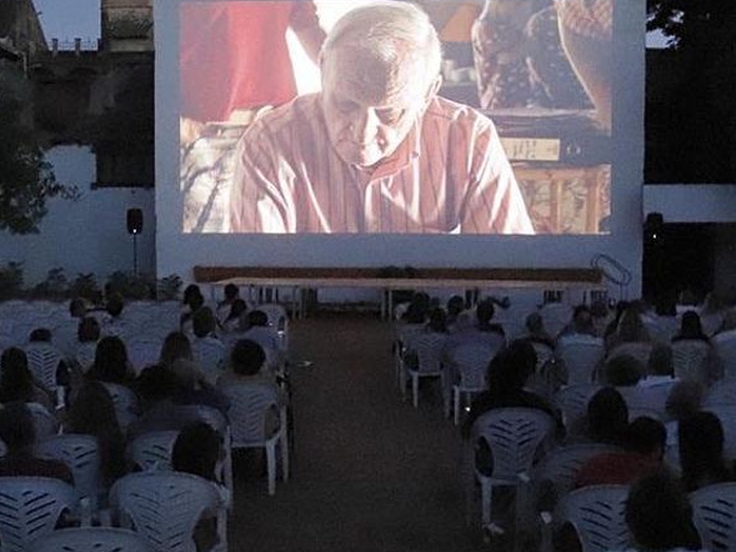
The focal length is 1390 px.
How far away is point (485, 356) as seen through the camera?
28.8ft

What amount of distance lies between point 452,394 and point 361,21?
382 inches

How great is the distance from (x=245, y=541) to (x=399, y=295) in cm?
1298

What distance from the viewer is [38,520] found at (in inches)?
171

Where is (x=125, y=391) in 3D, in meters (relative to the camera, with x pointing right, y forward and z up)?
(-1.12, 6.42, -0.53)

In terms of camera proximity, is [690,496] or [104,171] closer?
[690,496]

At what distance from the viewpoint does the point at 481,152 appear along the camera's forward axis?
18001mm

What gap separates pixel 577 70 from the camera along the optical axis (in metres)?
18.3

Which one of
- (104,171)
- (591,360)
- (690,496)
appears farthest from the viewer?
(104,171)

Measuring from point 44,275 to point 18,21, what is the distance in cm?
1538

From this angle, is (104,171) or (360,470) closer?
(360,470)

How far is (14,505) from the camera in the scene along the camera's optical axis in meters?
4.31

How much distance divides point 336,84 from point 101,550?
1437 cm

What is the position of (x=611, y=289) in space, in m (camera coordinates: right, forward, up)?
(3.28, 18.65, -0.18)

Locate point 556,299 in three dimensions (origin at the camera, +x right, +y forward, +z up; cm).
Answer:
(248, 1823, -30)

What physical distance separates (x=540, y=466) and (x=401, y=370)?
5.94 meters

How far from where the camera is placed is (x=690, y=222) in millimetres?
20321

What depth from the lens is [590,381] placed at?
7.98 meters

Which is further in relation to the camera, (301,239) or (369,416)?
(301,239)

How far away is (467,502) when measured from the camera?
6168 millimetres

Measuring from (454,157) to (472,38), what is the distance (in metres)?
1.62

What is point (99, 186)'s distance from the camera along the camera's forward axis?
863 inches

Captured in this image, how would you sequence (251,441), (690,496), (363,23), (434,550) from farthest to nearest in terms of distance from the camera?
(363,23) > (251,441) > (434,550) > (690,496)
